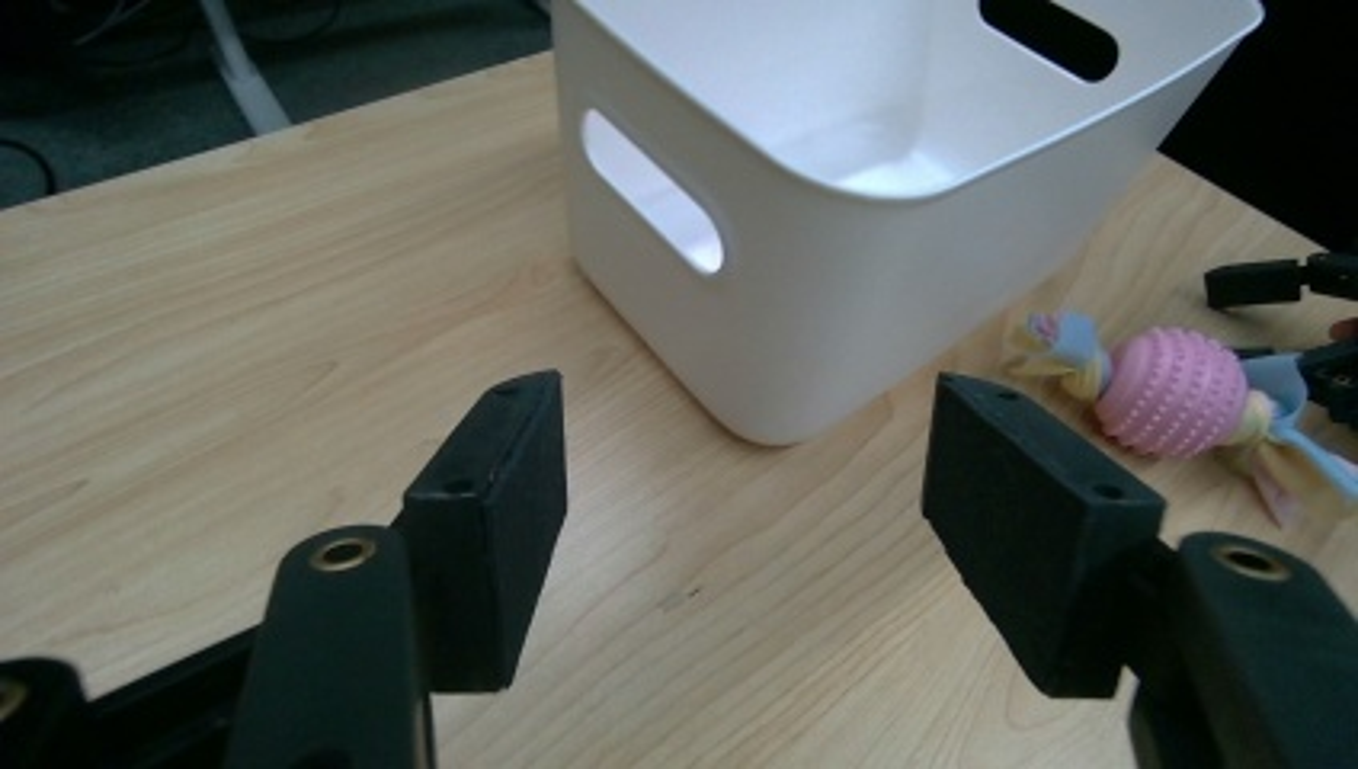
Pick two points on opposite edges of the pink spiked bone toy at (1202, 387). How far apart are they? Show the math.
Actual size ≈ 5.1 cm
Edges: (1167, 457), (1222, 348)
Size in the image = √((1222 − 1167)² + (457 − 348)²) = 122 px
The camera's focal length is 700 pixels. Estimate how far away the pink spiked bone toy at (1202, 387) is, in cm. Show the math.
Depth = focal length × actual size / size in the image = 700 × 5.1 / 122 = 29.3 cm
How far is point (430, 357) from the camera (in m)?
0.317
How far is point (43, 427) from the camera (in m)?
0.277
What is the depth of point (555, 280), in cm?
35.3
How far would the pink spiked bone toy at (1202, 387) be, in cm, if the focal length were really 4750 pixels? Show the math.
Depth = focal length × actual size / size in the image = 4750 × 5.1 / 122 = 198.6 cm
